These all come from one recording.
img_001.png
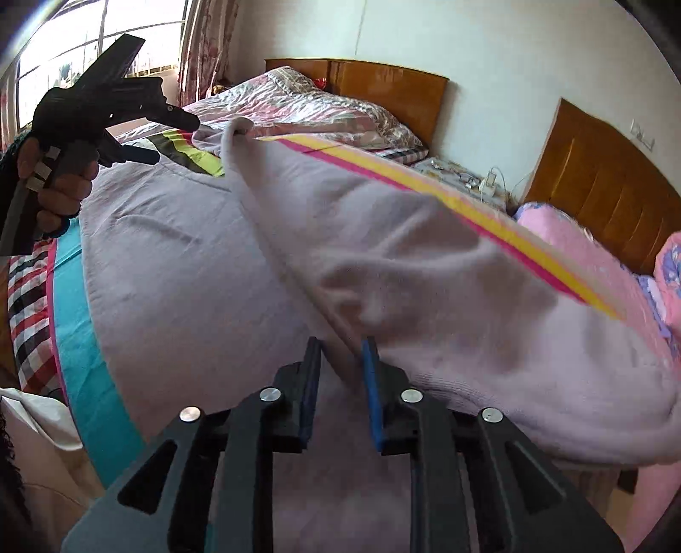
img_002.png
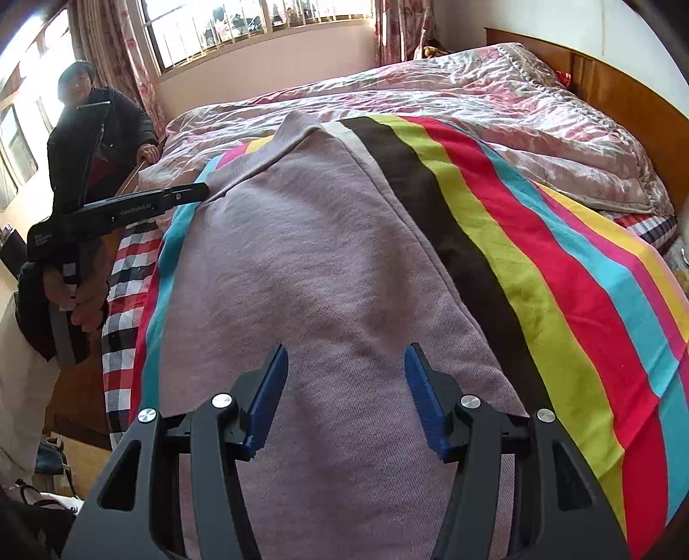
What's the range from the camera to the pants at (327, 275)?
Roughly 146 millimeters.
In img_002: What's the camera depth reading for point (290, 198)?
Roughly 183 millimeters.
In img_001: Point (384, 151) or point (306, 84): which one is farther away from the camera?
Point (306, 84).
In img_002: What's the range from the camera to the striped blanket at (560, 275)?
Roughly 159 millimeters.
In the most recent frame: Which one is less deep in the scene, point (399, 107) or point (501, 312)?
Point (501, 312).
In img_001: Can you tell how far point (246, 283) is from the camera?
Roughly 210 millimeters.
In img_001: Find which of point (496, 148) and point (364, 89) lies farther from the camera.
Point (364, 89).
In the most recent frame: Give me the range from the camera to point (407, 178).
Roughly 204 millimeters.
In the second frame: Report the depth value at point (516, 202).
Roughly 222 millimeters.
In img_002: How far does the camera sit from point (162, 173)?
Roughly 540 millimeters.
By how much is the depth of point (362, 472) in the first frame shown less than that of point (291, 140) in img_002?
86 millimeters.
